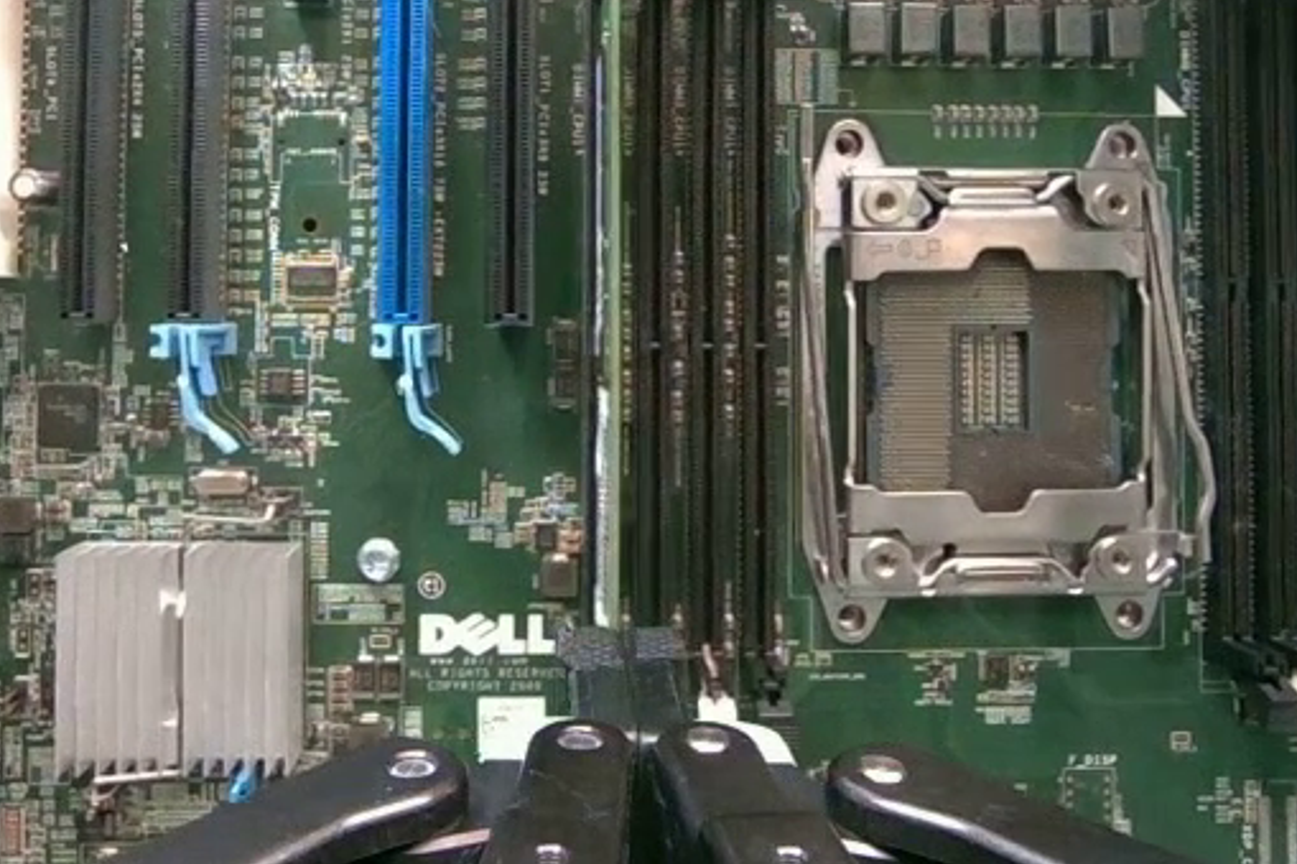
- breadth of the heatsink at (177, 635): 45 mm
